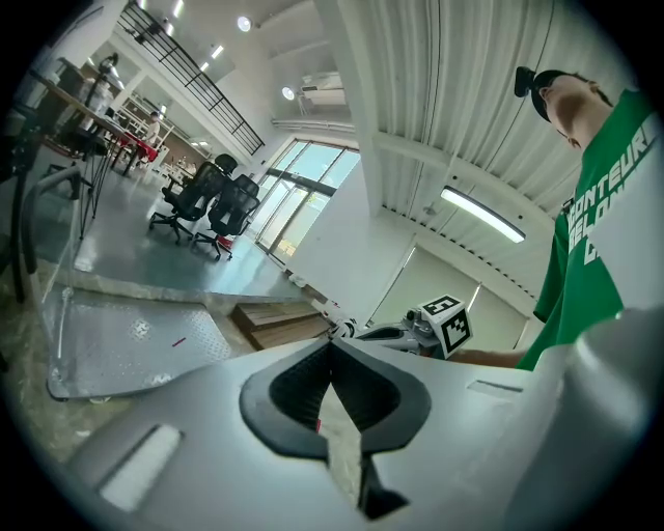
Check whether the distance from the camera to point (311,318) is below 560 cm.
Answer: yep
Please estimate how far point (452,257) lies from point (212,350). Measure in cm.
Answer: Looks like 404.8 cm.
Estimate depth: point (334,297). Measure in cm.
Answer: The camera is 343.8 cm from point (334,297).
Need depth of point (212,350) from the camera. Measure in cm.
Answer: I'd say 81.5 cm.
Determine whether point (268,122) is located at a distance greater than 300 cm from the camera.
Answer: yep
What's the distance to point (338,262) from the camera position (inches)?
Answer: Point (338,262) sits about 140.8 in away.
